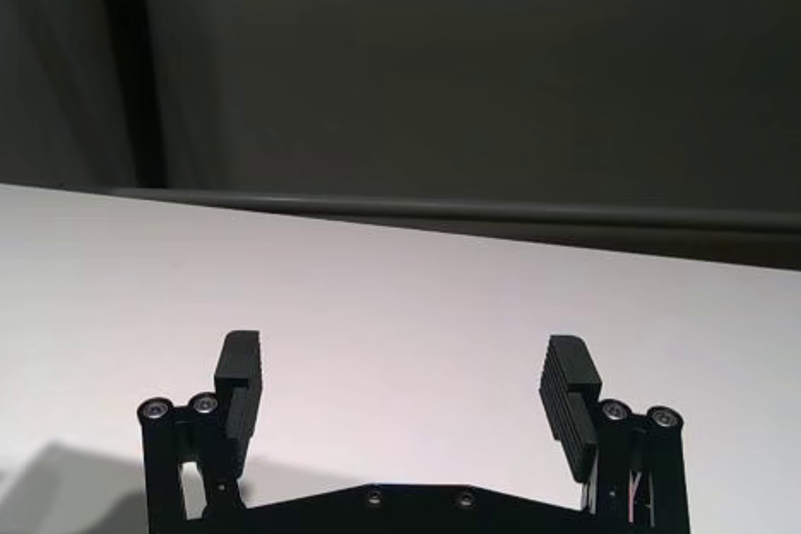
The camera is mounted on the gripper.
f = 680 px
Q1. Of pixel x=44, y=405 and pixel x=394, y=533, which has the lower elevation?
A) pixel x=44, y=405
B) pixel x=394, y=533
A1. A)

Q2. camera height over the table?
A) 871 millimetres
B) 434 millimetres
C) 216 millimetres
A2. C)

